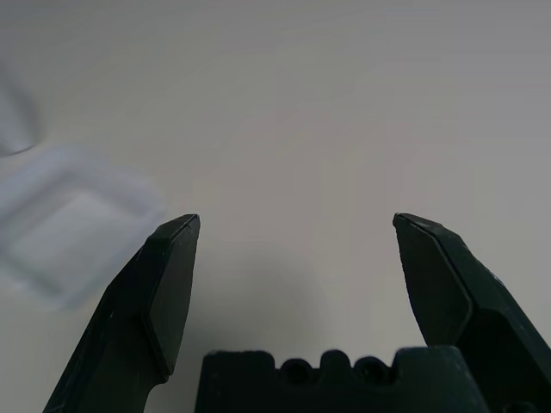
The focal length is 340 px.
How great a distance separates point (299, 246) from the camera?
0.26 metres

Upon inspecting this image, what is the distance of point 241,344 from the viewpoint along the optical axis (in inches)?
8.22

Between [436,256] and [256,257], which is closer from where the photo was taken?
[436,256]

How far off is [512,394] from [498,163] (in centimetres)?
30.7

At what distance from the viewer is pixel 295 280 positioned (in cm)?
23.8

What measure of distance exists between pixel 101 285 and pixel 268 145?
7.63 inches

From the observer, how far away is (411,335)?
21.2 cm

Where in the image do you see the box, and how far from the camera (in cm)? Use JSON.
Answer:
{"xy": [70, 220], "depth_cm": 28.5}

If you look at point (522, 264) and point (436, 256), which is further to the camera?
point (522, 264)

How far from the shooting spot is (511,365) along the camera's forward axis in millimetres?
70

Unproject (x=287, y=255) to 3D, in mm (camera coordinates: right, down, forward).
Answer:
(13, 37, 252)

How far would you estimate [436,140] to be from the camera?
0.34 metres

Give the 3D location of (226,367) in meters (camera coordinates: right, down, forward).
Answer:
(-0.008, 0.029, 0.060)

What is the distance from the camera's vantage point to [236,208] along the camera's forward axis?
0.940ft

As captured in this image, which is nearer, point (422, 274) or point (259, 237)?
point (422, 274)

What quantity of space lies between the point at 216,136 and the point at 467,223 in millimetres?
245

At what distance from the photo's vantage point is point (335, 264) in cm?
24.6

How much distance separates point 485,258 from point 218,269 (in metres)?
0.20
